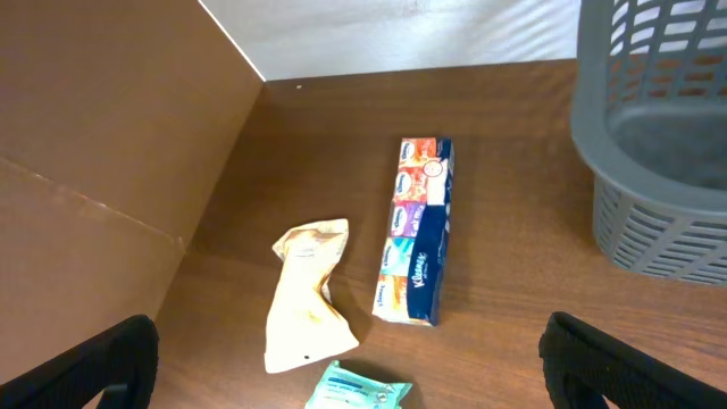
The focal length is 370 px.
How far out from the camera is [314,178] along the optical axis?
0.673m

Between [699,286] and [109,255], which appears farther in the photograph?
[109,255]

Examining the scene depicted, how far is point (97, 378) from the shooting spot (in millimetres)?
72

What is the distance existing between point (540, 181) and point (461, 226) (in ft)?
0.411

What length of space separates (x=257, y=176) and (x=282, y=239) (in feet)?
0.561

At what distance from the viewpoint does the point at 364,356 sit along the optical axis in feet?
1.647

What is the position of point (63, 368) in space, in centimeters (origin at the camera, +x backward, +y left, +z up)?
(-6.6, 5.4, -2.9)

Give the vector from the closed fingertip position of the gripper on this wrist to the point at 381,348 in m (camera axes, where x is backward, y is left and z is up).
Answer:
(-0.403, -0.023, -0.159)

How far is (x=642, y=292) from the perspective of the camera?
1.359 ft

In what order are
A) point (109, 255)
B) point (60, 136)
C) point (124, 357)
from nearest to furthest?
point (124, 357), point (60, 136), point (109, 255)

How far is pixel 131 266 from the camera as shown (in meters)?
0.624

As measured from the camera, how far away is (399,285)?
18.41 inches

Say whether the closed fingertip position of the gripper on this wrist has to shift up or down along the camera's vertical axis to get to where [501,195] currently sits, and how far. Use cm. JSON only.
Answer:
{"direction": "up", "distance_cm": 4.7}

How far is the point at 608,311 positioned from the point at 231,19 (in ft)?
2.551

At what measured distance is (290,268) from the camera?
577mm

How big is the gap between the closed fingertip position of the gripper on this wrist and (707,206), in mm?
210

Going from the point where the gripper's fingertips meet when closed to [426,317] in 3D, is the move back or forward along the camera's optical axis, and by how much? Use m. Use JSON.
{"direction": "forward", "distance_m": 0.351}

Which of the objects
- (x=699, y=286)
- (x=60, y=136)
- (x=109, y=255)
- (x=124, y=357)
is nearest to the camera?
(x=124, y=357)

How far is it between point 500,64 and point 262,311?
57.2cm

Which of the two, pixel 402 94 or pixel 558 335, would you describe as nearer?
pixel 558 335

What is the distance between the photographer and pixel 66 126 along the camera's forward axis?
523mm

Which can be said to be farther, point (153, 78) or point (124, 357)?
point (153, 78)

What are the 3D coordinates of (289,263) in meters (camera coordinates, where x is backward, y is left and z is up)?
(-0.582, 0.119, -0.091)

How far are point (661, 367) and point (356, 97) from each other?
70.5 centimetres

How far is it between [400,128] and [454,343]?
0.362m

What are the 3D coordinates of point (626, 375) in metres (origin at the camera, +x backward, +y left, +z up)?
(-0.066, -0.047, -0.031)

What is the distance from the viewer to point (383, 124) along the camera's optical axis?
666 millimetres
